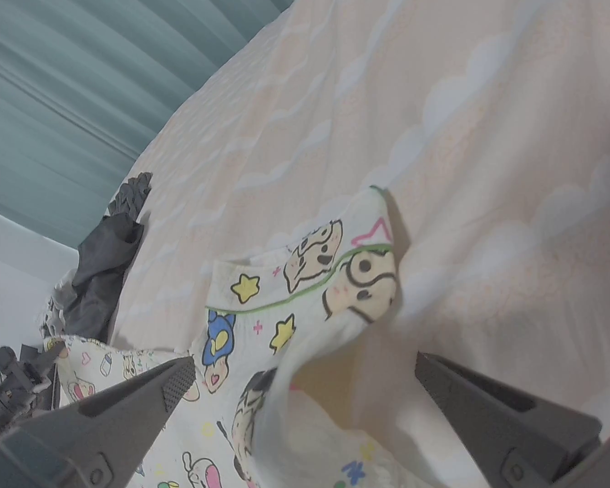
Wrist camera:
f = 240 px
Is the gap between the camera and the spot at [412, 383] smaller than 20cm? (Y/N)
Y
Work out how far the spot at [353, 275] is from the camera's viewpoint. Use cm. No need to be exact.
9cm
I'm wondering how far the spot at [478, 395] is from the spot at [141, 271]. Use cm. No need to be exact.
43cm
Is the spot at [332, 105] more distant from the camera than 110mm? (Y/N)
Y
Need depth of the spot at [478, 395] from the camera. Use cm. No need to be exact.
5cm
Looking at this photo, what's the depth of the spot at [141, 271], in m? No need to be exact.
0.34m
